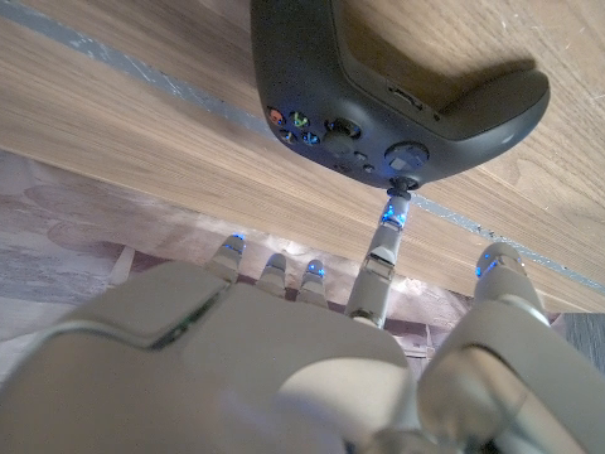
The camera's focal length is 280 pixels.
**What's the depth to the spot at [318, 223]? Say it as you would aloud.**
Forty centimetres.

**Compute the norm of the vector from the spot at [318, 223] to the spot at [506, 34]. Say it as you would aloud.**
Thirty centimetres.

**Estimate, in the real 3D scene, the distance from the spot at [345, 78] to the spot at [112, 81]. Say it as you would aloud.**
Twenty centimetres.

